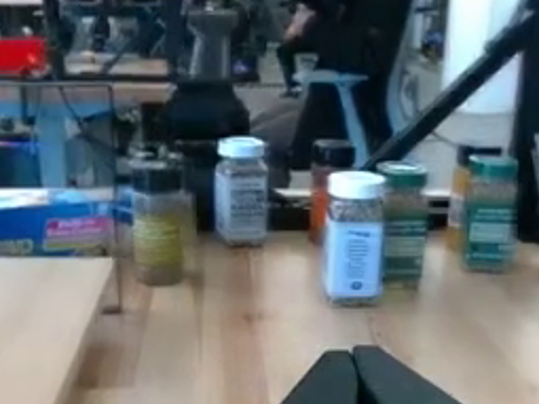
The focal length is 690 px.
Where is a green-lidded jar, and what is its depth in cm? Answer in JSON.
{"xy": [404, 176], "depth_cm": 59.5}
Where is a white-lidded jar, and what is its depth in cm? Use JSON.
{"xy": [242, 168], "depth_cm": 68.0}
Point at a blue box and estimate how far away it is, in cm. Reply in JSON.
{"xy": [49, 221], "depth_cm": 64.5}
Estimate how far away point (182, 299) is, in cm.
58.5
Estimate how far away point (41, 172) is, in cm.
223.7
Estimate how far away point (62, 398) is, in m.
0.372
